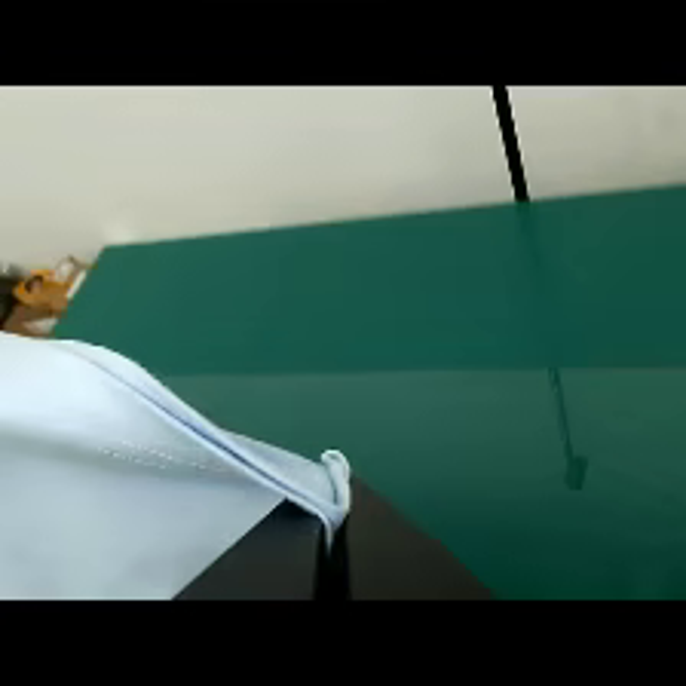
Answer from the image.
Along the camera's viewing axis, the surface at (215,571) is 4.5 inches out.
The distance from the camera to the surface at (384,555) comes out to 4.7 inches.
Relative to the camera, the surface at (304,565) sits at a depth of 4.7 inches.
